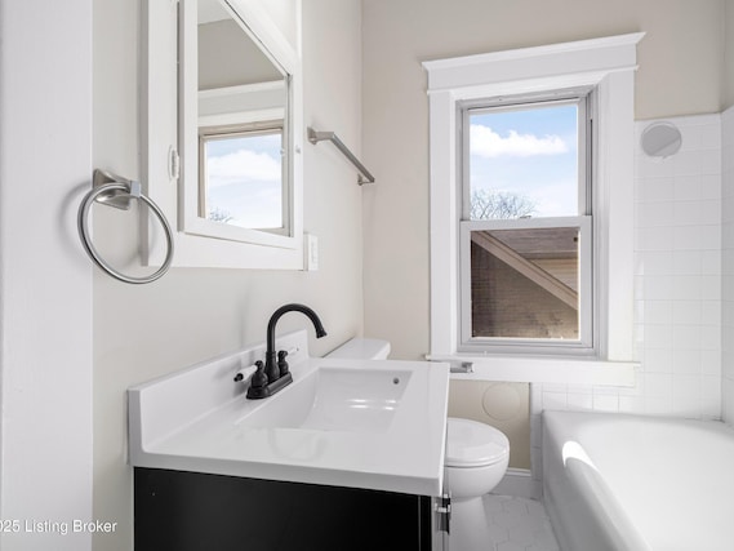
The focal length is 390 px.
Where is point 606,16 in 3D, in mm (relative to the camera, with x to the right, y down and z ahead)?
(1141, -1231, 1794)

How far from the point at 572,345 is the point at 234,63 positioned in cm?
191

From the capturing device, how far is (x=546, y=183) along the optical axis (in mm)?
1998

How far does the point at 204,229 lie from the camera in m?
0.80

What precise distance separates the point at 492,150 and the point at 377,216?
0.72 metres

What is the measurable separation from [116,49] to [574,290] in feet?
6.71

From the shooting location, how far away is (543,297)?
2013 millimetres

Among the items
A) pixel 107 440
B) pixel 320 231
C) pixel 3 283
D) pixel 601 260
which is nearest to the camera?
pixel 3 283

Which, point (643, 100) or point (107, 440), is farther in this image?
point (643, 100)

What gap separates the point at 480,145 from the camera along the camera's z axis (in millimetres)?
2091

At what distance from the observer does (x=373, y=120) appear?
6.86ft

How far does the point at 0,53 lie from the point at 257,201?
591 millimetres

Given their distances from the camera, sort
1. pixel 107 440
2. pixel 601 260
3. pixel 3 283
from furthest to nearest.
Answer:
pixel 601 260, pixel 107 440, pixel 3 283

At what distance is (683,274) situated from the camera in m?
1.73

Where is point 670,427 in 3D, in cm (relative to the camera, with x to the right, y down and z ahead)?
(133, 67, 165)

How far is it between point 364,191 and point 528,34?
1.12 m

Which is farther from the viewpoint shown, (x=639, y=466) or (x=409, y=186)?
(x=409, y=186)

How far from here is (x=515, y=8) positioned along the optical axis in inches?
74.9

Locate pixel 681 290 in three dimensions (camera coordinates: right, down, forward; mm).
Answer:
(1458, 71, 1732)

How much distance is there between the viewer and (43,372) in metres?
0.50

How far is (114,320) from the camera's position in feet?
2.06

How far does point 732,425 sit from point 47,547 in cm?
232
